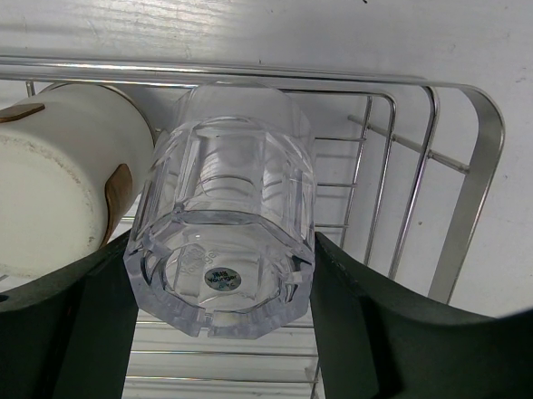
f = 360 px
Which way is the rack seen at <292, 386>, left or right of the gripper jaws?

right

